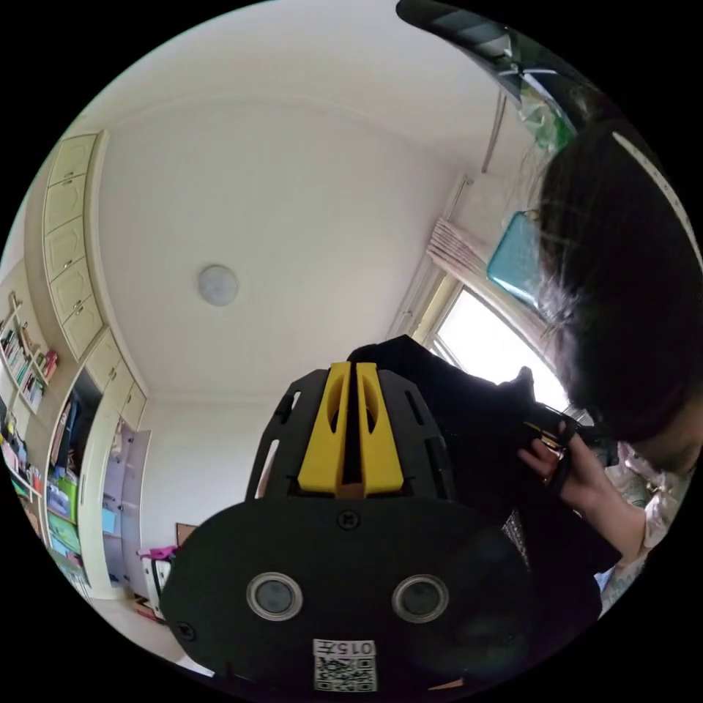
Relative to the camera, point column 416, row 263 sits at a depth of 9.6 feet.
Relative to the camera, point column 218, row 413 sits at a depth of 10.9 feet.
In camera coordinates, point column 441, row 208 has a depth of 7.7 feet.
